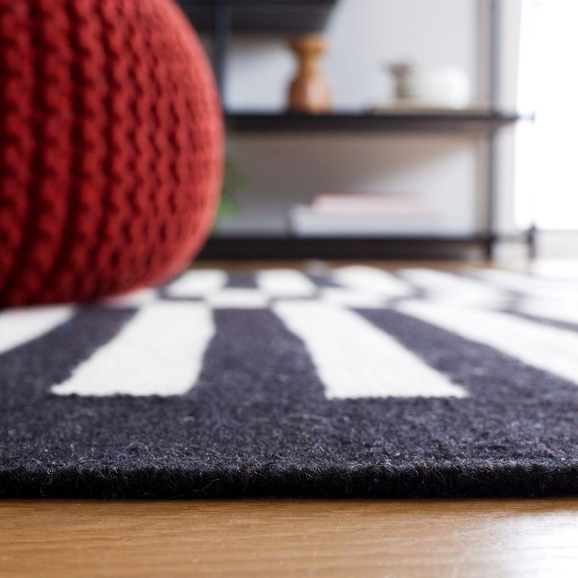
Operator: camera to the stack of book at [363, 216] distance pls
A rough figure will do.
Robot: 2.16 metres.
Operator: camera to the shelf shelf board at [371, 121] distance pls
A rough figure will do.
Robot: 2.15 metres.
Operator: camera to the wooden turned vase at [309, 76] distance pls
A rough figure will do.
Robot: 2.18 metres.
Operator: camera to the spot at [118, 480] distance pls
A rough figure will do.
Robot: 0.93 metres.
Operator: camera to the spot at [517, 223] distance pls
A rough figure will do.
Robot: 2.41 metres.
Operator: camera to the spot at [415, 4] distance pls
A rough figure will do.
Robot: 2.34 metres.
